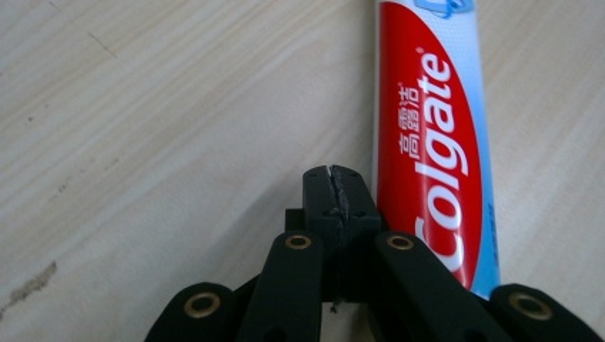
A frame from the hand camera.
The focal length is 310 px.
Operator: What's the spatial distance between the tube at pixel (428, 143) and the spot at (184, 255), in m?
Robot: That's roughly 0.095 m.
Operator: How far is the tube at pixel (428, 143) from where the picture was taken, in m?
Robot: The depth is 0.108 m.
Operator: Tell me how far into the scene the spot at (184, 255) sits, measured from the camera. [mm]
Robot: Roughly 111 mm from the viewpoint.
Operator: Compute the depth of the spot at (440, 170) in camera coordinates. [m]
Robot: The depth is 0.105 m.
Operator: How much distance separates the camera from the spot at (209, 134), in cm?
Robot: Maybe 12.4 cm.
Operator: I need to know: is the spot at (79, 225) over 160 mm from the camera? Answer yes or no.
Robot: no
